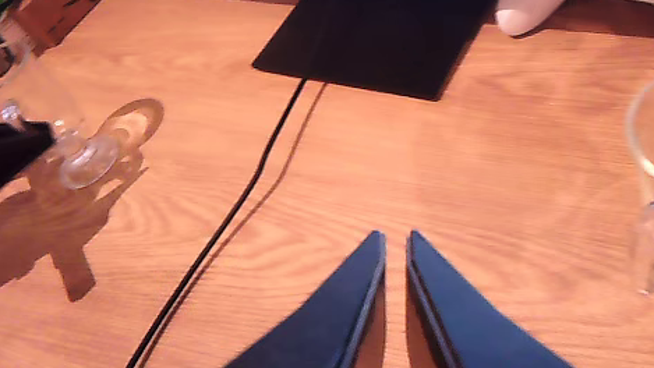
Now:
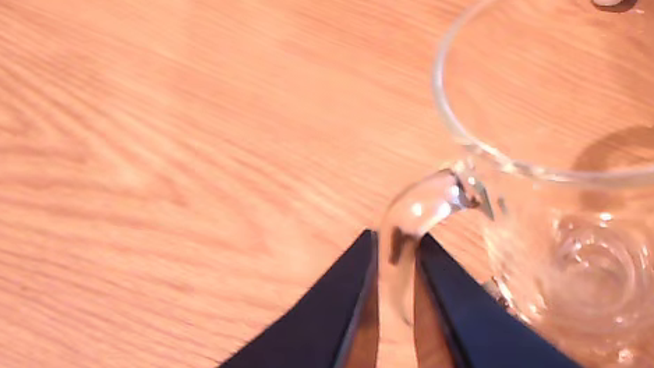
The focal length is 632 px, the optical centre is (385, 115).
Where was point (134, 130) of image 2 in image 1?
[403, 231]
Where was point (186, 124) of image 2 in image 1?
[434, 220]
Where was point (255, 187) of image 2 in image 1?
[493, 249]
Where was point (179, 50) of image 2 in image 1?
[414, 176]
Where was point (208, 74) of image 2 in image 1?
[438, 186]
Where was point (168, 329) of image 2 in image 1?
hidden
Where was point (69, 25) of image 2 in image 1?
[340, 178]
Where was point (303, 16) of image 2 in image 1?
[487, 135]
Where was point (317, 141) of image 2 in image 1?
[524, 211]
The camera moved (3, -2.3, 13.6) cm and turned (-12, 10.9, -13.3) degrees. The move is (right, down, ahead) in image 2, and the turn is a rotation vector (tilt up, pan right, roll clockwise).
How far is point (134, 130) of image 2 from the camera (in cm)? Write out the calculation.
Same point in image 1: (403, 231)
Lens distortion: small
With the camera's turn undone = (403, 231) rotated by (12, -10.9, 13.3) degrees = (271, 86)
Parallax in x = 271 - 134 = 137 px
Pixels from centre = 271 - 385 = -114 px
Depth = (focal length * move right - pixels from centre * move ahead) / parallax = (632 * 3 - (-114) * 13.6) / 137 = (1896 - (-1550.4)) / 137 = 3446.4 / 137 = 25.2 cm
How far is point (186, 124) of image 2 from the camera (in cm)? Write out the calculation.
Same point in image 1: (434, 220)
Lens distortion: small
With the camera's turn undone = (434, 220) rotated by (12, -10.9, 13.3) degrees = (304, 82)
Parallax in x = 304 - 186 = 118 px
Pixels from centre = 304 - 385 = -81 px
Depth = (focal length * move right - pixels from centre * move ahead) / parallax = (632 * 3 - (-81) * 13.6) / 118 = (1896 - (-1101.6)) / 118 = 2997.6 / 118 = 25.4 cm
